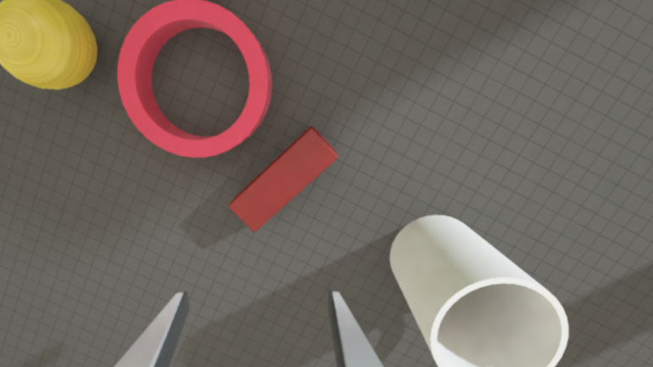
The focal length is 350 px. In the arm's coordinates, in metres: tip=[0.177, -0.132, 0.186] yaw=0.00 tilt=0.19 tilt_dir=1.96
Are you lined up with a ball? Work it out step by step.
Ball: pixel (42, 41)
Spot straight below the gripper: (282, 212)
Gap right in the picture ~ -0.132 m
Gap up in the picture ~ 0.117 m
Picture right, in the arm's axes = (cos(yaw), sin(yaw)) = (cos(0.00), sin(0.00)) = (1.000, 0.000)
Picture up, in the arm's axes = (-sin(yaw), cos(yaw)) = (0.000, 1.000)
Move = gap right * picture right + gap up * picture up = -0.132 * (1.000, 0.000) + 0.117 * (0.000, 1.000) = (-0.132, 0.117) m
Goal = tip + move = (0.177, -0.132) + (-0.132, 0.117) = (0.045, -0.015) m
Length of the move = sqrt((-0.132)**2 + 0.117**2) = 0.176 m
Lined up (within 0.02 m)? 0.176 >= 0.02, so no
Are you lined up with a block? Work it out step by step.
Block: pixel (283, 179)
Spot straight below the gripper: (282, 212)
Gap right in the picture ~ 0.003 m
Gap up in the picture ~ 0.032 m
Picture right, in the arm's axes = (cos(yaw), sin(yaw)) = (cos(0.00), sin(0.00)) = (1.000, 0.000)
Picture up, in the arm's axes = (-sin(yaw), cos(yaw)) = (0.000, 1.000)
Move = gap right * picture right + gap up * picture up = 0.003 * (1.000, 0.000) + 0.032 * (0.000, 1.000) = (0.003, 0.032) m
Goal = tip + move = (0.177, -0.132) + (0.003, 0.032) = (0.180, -0.100) m
Length of the move = sqrt(0.003**2 + 0.032**2) = 0.032 m
Lined up (within 0.02 m)? 0.032 >= 0.02, so no
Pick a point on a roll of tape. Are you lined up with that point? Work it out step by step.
Roll of tape: pixel (144, 58)
Spot straight below the gripper: (282, 212)
Gap right in the picture ~ -0.091 m
Gap up in the picture ~ 0.112 m
Picture right, in the arm's axes = (cos(yaw), sin(yaw)) = (cos(0.00), sin(0.00)) = (1.000, 0.000)
Picture up, in the arm's axes = (-sin(yaw), cos(yaw)) = (0.000, 1.000)
Move = gap right * picture right + gap up * picture up = -0.091 * (1.000, 0.000) + 0.112 * (0.000, 1.000) = (-0.091, 0.112) m
Goal = tip + move = (0.177, -0.132) + (-0.091, 0.112) = (0.086, -0.020) m
Length of the move = sqrt((-0.091)**2 + 0.112**2) = 0.144 m
Lined up (within 0.02 m)? 0.144 >= 0.02, so no
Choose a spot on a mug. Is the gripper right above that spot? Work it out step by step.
Mug: pixel (483, 318)
Spot straight below the gripper: (282, 212)
Gap right in the picture ~ 0.136 m
Gap up in the picture ~ -0.056 m
Picture right, in the arm's axes = (cos(yaw), sin(yaw)) = (cos(0.00), sin(0.00)) = (1.000, 0.000)
Picture up, in the arm's axes = (-sin(yaw), cos(yaw)) = (0.000, 1.000)
Move = gap right * picture right + gap up * picture up = 0.136 * (1.000, 0.000) + (-0.056) * (0.000, 1.000) = (0.136, -0.056) m
Goal = tip + move = (0.177, -0.132) + (0.136, -0.056) = (0.313, -0.188) m
Length of the move = sqrt(0.136**2 + (-0.056)**2) = 0.147 m
Lined up (within 0.02 m)? 0.147 >= 0.02, so no
